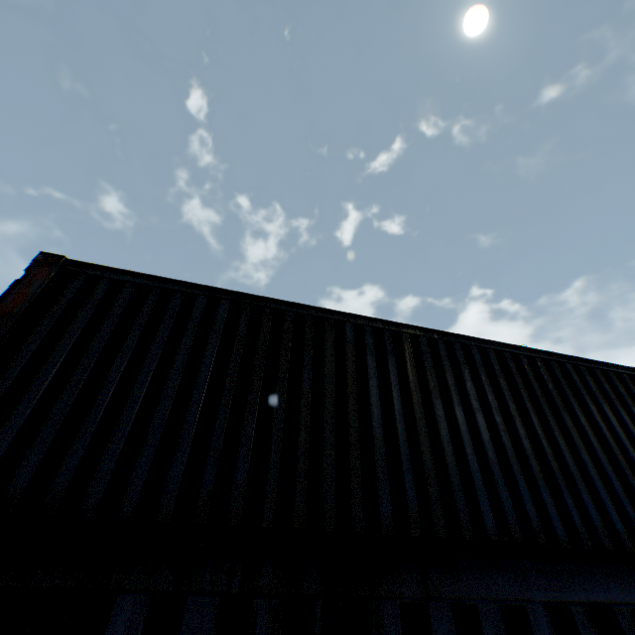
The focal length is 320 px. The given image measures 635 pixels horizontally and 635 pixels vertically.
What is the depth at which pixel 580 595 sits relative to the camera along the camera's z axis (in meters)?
1.84

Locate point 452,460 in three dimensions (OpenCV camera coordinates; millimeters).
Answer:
(1596, 1690, 3742)

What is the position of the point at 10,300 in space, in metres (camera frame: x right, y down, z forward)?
(-3.42, -0.19, 3.53)

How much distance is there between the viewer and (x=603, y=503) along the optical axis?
390 centimetres

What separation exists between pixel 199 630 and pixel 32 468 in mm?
2345

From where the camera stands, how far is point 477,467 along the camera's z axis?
377 centimetres

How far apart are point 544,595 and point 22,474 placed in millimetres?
3875

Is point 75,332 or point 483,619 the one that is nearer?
point 483,619

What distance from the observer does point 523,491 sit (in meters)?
3.73

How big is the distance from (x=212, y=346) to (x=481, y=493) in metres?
3.54

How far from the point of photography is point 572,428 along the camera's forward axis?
14.8 feet

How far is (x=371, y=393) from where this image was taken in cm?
403

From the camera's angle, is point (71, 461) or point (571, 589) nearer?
point (571, 589)

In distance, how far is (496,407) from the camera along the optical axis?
173 inches

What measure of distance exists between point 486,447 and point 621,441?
7.84 ft

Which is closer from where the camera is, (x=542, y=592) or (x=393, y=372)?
(x=542, y=592)

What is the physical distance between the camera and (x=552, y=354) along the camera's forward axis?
539 centimetres

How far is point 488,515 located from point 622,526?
1.82m

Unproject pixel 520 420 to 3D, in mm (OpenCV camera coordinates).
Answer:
(2793, 1414, 4371)

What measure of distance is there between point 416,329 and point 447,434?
1.60 m

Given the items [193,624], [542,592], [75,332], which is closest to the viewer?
[193,624]

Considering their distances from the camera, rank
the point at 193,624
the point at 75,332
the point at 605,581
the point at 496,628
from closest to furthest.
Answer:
the point at 193,624 → the point at 496,628 → the point at 605,581 → the point at 75,332

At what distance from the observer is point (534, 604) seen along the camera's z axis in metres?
1.76
